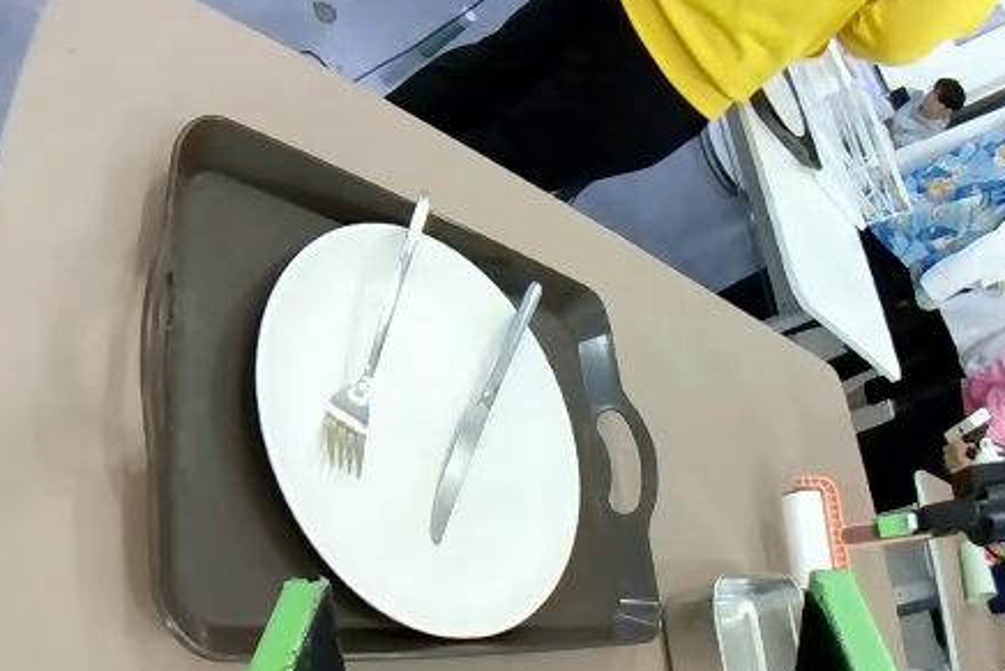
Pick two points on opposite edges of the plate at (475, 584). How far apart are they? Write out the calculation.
Real size ≈ 25.3 cm
Opposite edges: (321, 239), (515, 626)
Apparent size = √((515 − 321)² + (626 − 239)²) = 433 px
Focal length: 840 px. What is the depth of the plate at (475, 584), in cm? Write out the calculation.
Depth = focal length × real size ÷ apparent size = 840 × 25.3 ÷ 433 = 49.1 cm
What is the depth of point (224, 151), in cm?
43.5
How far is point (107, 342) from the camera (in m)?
0.361
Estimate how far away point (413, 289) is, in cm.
52.0
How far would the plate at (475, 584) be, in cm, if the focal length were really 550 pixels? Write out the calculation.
Depth = focal length × real size ÷ apparent size = 550 × 25.3 ÷ 433 = 32.1 cm
